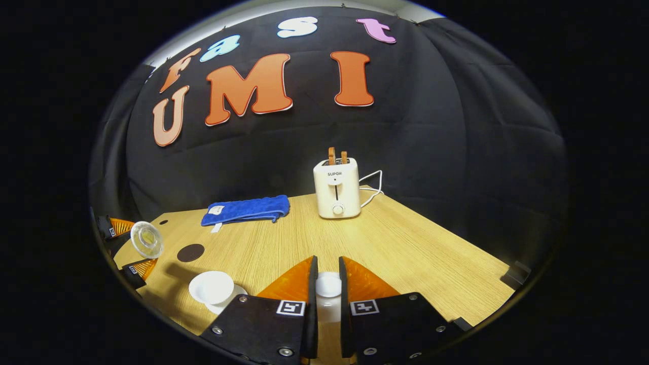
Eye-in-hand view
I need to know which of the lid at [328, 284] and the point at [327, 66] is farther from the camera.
The farther one is the point at [327, 66].
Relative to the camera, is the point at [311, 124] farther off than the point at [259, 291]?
Yes.
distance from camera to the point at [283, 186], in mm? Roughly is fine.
Its depth is about 695 mm.
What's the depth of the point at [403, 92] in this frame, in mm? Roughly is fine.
Roughly 553 mm.
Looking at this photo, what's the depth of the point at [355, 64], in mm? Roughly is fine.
It's roughly 493 mm from the lens.
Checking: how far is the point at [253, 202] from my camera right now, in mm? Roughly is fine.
It's 623 mm away.
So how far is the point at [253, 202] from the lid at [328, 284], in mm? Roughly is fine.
597 mm
